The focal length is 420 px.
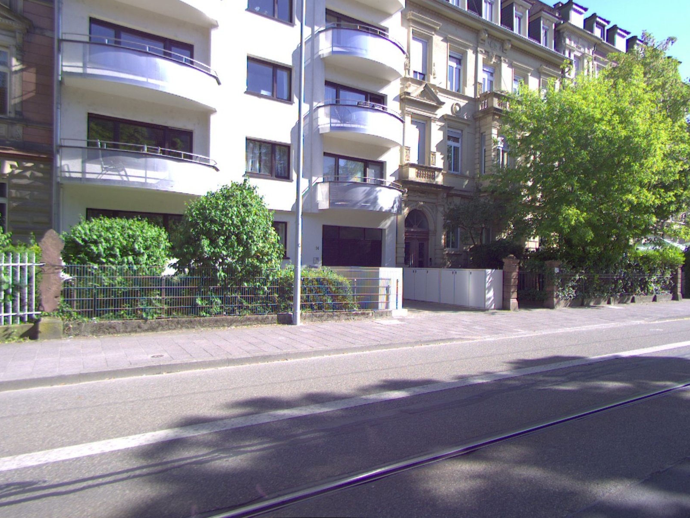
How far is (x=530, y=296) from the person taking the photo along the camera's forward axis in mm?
16565

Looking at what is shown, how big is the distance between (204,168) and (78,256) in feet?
16.3

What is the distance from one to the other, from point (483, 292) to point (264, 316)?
775 cm

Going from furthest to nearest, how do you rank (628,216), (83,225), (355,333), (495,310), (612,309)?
(628,216) → (612,309) → (495,310) → (83,225) → (355,333)

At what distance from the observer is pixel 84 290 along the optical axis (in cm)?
841

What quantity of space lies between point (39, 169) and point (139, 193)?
2.75 m

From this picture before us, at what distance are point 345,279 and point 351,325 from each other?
7.35 ft

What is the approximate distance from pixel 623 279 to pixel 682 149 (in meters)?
5.43

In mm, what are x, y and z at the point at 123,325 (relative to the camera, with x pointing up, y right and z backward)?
(-1252, -4341, -8082)

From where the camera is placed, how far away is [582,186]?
51.5 feet

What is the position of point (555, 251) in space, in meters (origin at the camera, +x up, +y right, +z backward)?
(0.28, 8.55, -17.82)

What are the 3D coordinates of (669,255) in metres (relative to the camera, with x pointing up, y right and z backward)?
(0.15, 15.60, -21.29)

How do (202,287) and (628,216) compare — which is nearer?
(202,287)

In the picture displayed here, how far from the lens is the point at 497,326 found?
10762 millimetres

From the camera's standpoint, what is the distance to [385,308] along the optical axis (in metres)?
11.7

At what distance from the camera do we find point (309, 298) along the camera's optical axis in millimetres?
10536

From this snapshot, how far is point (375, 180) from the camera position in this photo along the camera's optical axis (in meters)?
17.1

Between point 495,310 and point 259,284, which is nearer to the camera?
point 259,284

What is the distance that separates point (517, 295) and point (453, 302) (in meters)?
3.64

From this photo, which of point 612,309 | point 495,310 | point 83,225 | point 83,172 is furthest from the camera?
point 612,309

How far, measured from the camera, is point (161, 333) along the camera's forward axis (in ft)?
25.9

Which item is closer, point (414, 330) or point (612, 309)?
point (414, 330)

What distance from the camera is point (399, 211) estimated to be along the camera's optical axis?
1933 cm
